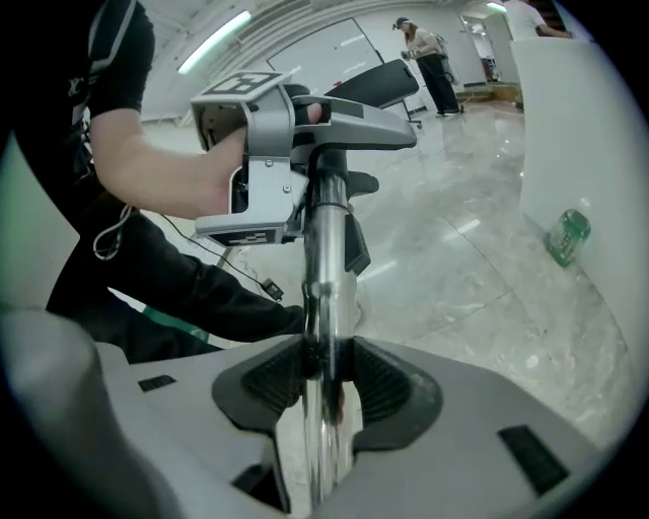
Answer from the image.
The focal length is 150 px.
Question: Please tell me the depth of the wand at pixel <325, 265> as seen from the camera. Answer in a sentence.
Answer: It's 4.4 inches away.

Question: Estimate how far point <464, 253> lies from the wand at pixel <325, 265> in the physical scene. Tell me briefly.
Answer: Straight line: 21.5 inches.

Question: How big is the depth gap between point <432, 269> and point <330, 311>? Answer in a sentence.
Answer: My estimate is 13.5 inches.

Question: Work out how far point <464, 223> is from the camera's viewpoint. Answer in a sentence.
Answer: I'd say 18.4 inches.

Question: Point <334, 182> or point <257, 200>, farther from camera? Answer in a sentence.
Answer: Point <334, 182> is the farther one.

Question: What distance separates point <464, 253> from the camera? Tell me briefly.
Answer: 16.1 inches, roughly.

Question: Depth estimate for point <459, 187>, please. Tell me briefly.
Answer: Somewhere near 23.0 inches.

